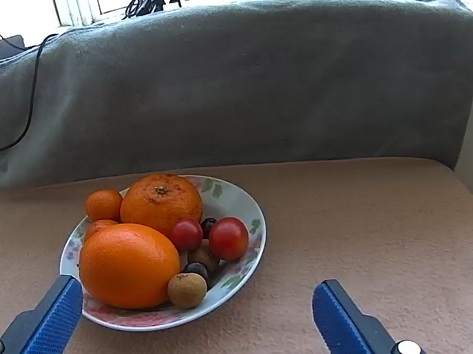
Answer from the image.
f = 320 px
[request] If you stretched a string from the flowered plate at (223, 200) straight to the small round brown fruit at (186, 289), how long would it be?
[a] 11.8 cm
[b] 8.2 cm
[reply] a
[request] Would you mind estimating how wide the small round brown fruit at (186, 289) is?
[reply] 2.6 cm.
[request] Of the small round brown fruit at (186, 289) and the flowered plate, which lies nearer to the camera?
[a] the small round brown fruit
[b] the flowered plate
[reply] a
